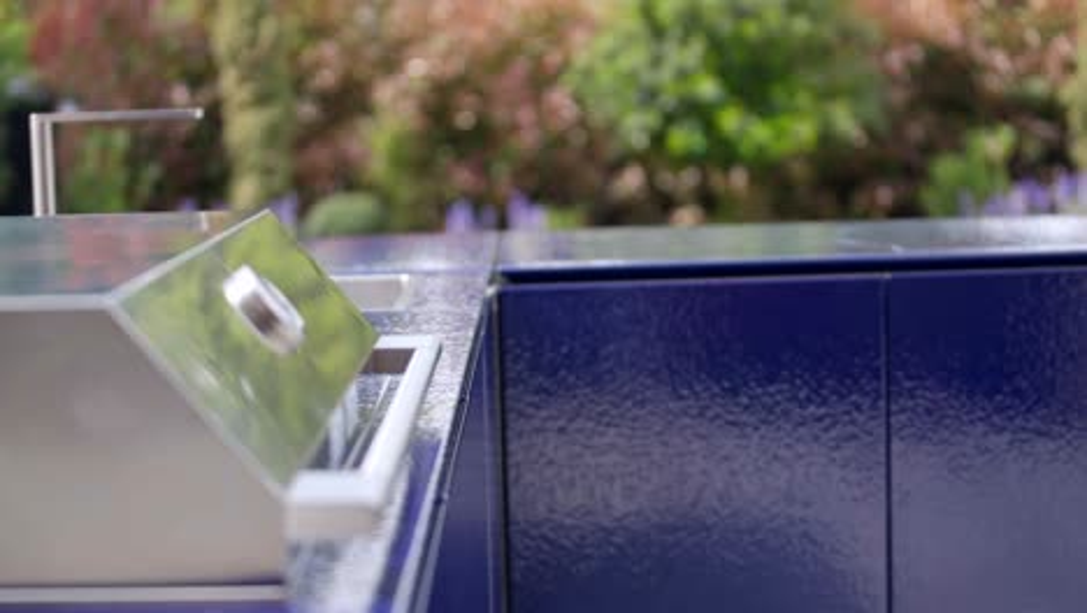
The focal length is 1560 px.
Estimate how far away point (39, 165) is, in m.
2.305
